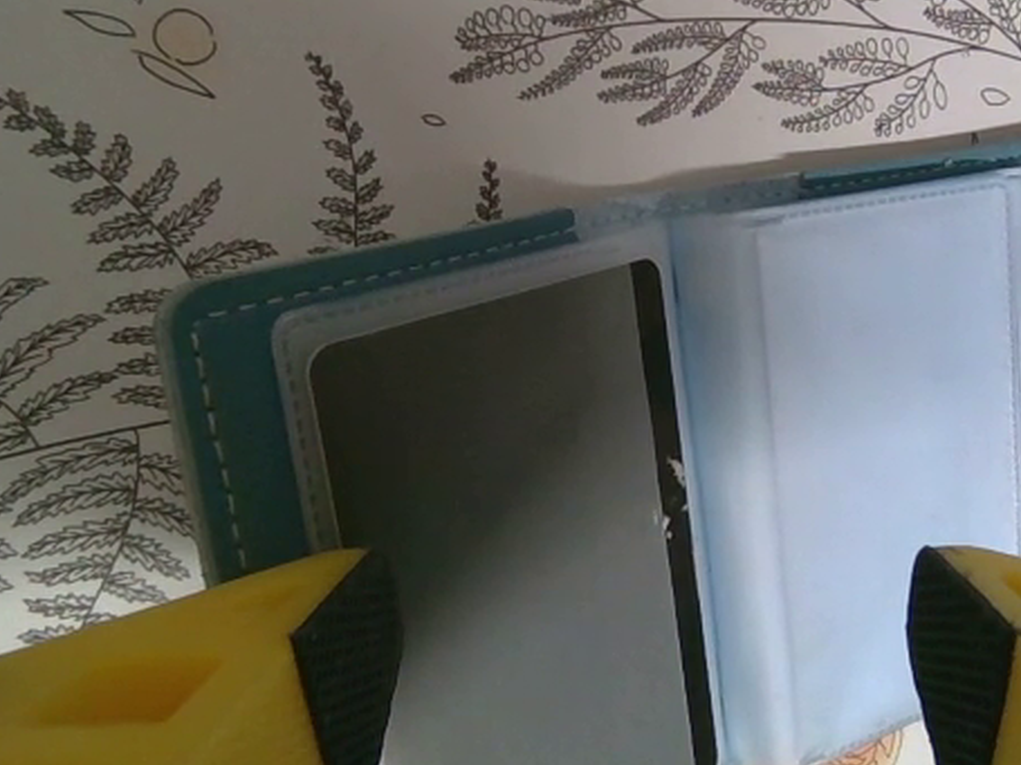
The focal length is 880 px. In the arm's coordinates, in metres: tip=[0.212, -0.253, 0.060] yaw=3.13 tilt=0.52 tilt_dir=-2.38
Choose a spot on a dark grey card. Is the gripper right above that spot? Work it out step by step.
Dark grey card: at (508, 514)
Where the gripper would land: (576, 503)
Gap right in the picture ≈ -0.010 m
Gap up in the picture ≈ 0.002 m
Picture right, in the arm's axes = (cos(yaw), sin(yaw)) = (cos(3.13), sin(3.13)) = (-1.000, 0.012)
Picture up, in the arm's axes = (-sin(yaw), cos(yaw)) = (-0.012, -1.000)
Move = gap right · picture right + gap up · picture up = -0.010 · (-1.000, 0.012) + 0.002 · (-0.012, -1.000) = (0.010, -0.002) m
Goal = tip + move = (0.212, -0.253) + (0.010, -0.002) = (0.222, -0.255) m
Length of the move = √(0.010² + (-0.002)²) = 0.010 m
Lined up (within 0.02 m)? 0.010 < 0.02, so yes
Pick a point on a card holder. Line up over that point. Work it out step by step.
Card holder: at (654, 469)
Where the gripper would land: (576, 503)
Gap right in the picture ≈ 0.014 m
Gap up in the picture ≈ 0.001 m
Picture right, in the arm's axes = (cos(yaw), sin(yaw)) = (cos(3.13), sin(3.13)) = (-1.000, 0.012)
Picture up, in the arm's axes = (-sin(yaw), cos(yaw)) = (-0.012, -1.000)
Move = gap right · picture right + gap up · picture up = 0.014 · (-1.000, 0.012) + 0.001 · (-0.012, -1.000) = (-0.014, -0.001) m
Goal = tip + move = (0.212, -0.253) + (-0.014, -0.001) = (0.198, -0.254) m
Length of the move = √((-0.014)² + (-0.001)²) = 0.014 m
Lined up to begin with (within 0.02 m)? 0.014 < 0.02, so yes
